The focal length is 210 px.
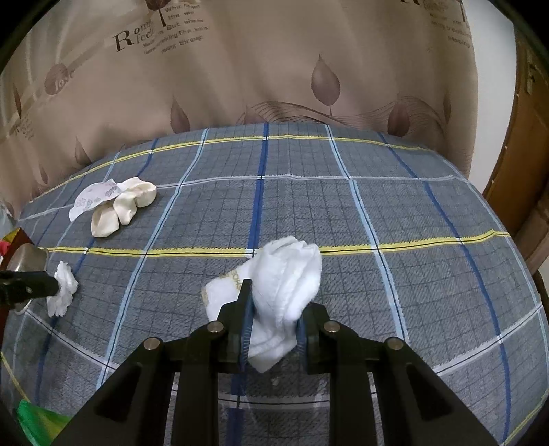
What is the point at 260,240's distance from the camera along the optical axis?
17.5cm

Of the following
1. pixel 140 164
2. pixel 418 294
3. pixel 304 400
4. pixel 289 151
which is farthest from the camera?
pixel 140 164

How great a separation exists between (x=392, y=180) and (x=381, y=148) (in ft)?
0.32

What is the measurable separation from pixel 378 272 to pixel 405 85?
0.37 m

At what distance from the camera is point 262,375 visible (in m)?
0.10

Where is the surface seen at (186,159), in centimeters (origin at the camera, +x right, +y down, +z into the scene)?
(-13.3, -11.4, 29.4)

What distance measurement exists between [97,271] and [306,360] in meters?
0.21

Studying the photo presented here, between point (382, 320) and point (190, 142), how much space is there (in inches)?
14.06

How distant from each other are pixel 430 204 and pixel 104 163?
57.1 centimetres

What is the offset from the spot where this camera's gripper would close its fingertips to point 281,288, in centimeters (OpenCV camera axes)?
(0.3, -0.9, -2.7)

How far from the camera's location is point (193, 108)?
0.30m

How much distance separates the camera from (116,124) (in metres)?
0.30

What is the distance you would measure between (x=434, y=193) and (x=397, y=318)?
18.1cm

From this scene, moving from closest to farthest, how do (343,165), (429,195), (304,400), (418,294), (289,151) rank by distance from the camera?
1. (304,400)
2. (418,294)
3. (429,195)
4. (343,165)
5. (289,151)

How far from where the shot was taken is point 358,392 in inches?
1.71

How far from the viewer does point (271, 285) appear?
0.10 metres

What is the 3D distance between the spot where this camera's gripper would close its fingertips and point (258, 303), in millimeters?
28

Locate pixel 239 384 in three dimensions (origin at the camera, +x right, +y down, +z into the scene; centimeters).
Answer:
(-1.9, 8.7, 9.8)

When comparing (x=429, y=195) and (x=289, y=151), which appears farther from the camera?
(x=289, y=151)

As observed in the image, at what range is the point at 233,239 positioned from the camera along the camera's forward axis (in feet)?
0.58

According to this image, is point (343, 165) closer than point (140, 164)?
Yes

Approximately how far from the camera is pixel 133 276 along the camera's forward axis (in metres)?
0.15

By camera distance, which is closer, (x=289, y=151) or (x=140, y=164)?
(x=289, y=151)

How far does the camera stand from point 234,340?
6.9cm

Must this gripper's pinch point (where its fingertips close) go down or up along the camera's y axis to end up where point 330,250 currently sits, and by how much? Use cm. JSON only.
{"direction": "up", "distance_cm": 2.2}

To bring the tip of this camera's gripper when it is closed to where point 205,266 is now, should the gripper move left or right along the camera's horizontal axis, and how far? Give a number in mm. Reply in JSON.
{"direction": "left", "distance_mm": 55}

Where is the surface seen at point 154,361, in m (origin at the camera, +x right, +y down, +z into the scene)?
(-0.040, 0.043, 0.053)
